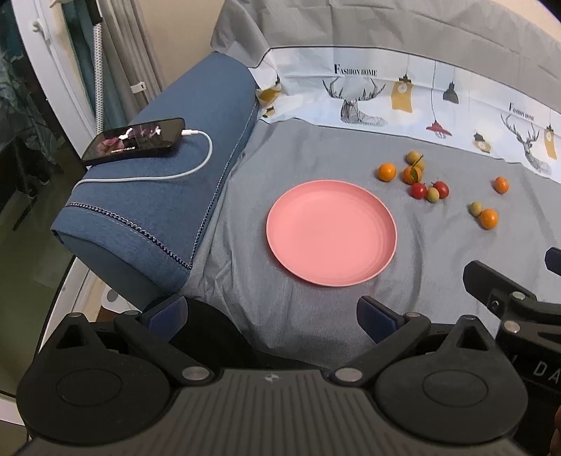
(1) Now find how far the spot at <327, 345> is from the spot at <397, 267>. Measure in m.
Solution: 0.156 m
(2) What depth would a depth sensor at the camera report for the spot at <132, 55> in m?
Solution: 0.679 m
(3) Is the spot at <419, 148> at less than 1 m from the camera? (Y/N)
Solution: Y
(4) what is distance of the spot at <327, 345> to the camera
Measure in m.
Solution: 0.307 m
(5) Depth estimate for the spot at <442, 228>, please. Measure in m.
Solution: 0.386 m
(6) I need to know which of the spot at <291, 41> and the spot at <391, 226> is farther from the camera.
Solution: the spot at <291, 41>
